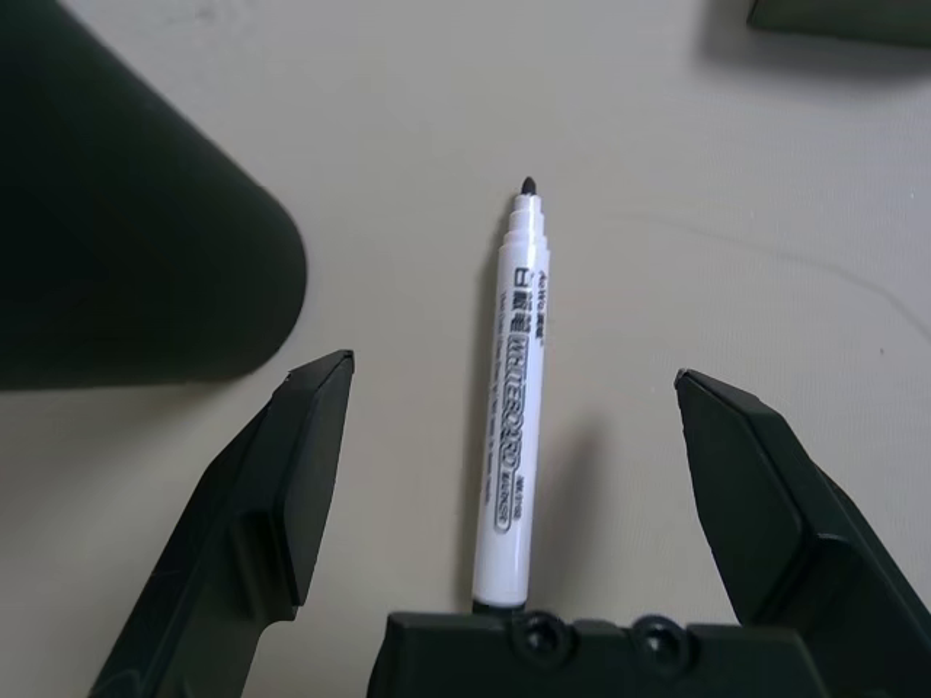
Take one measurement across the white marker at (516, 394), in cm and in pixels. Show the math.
Physical span: about 1.4 cm
Opposite edges: (489, 392), (541, 396)
Span in the image = sqrt((541 - 489)^2 + (396 - 392)^2) = 52 px
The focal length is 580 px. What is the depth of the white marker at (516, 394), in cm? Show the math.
Distance from the camera = focal length * physical span / span in the image = 580 * 1.4 / 52 = 15.6 cm
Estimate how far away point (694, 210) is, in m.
0.156
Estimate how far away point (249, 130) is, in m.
0.175
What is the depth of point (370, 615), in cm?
15.7
